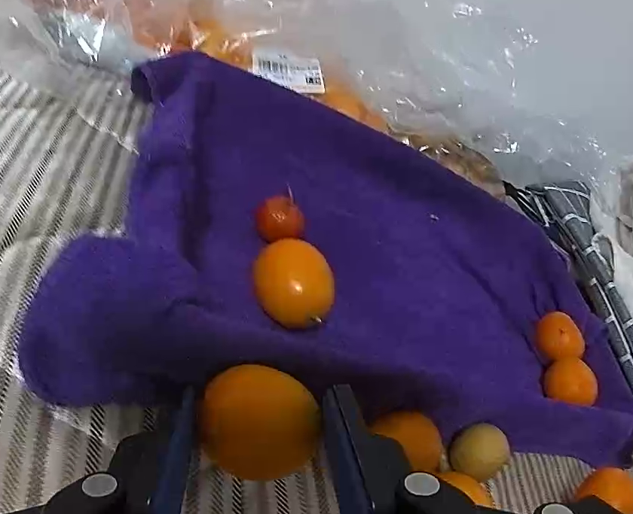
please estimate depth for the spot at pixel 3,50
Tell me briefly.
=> Seen from the camera, the spot at pixel 3,50 lies at a depth of 15.7 cm.
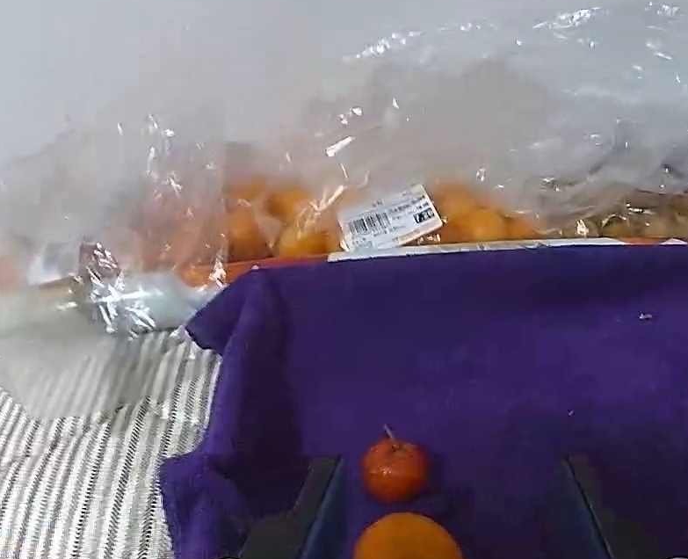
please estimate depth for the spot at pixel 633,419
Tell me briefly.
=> Seen from the camera, the spot at pixel 633,419 lies at a depth of 19.8 cm.
